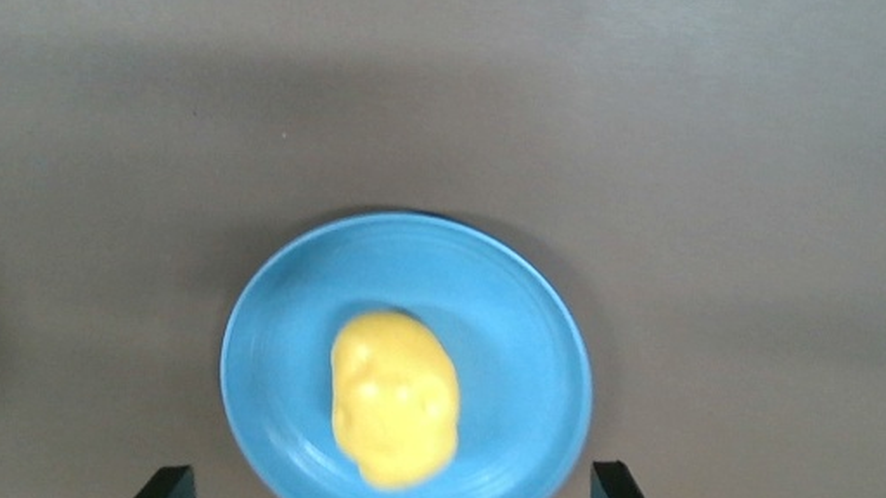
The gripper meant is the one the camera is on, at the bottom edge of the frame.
From the fingertips, the distance to the lumpy yellow potato located at (397, 400) comes to 16 cm.
